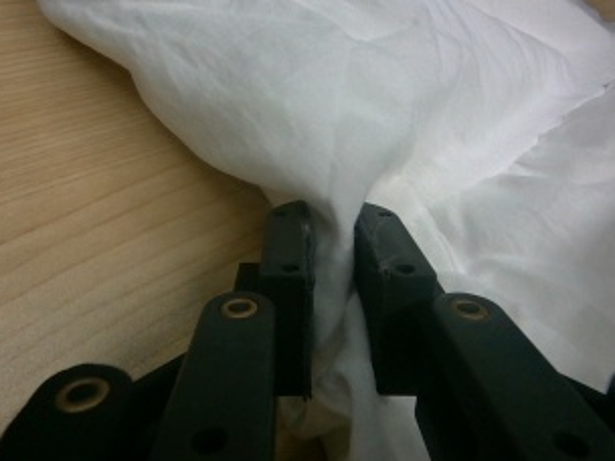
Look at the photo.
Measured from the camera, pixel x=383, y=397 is 8.3cm away.
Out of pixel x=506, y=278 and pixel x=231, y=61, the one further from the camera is pixel x=506, y=278.
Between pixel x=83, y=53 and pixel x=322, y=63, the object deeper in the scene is pixel x=83, y=53.
